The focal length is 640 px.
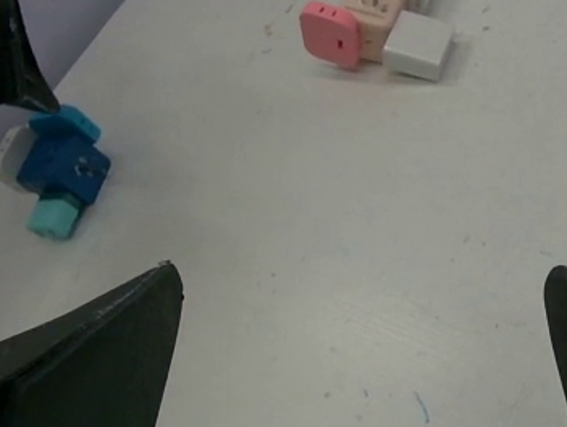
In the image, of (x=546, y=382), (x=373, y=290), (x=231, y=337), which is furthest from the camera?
(x=231, y=337)

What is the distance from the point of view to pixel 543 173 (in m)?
0.487

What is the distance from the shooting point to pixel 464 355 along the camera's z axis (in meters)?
0.445

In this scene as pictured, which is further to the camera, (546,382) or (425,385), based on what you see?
(425,385)

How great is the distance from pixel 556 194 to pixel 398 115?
0.176m

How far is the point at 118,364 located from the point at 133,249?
21.92 inches

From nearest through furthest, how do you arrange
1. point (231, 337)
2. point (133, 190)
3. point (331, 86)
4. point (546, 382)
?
point (546, 382) → point (231, 337) → point (331, 86) → point (133, 190)

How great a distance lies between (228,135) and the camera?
685 mm

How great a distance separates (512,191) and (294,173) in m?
0.211

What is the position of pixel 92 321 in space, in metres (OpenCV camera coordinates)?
(-0.031, 0.018, 0.111)

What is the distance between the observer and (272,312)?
1.779ft

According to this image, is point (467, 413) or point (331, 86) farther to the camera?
point (331, 86)

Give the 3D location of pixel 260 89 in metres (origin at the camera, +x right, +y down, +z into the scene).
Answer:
(-0.023, -0.135, 0.700)

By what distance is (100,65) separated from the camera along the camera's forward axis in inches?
34.50

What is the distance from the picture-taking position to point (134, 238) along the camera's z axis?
2.196 ft

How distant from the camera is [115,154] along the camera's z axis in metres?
0.759

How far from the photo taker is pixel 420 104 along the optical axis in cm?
58.4

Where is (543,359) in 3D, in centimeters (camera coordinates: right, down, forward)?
(17.7, 10.0, 41.6)

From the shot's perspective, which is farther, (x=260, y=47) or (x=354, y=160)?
(x=260, y=47)

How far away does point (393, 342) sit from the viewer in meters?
0.477

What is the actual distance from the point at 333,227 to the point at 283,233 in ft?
0.161

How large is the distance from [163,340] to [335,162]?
0.466 m

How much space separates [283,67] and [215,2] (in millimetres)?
193
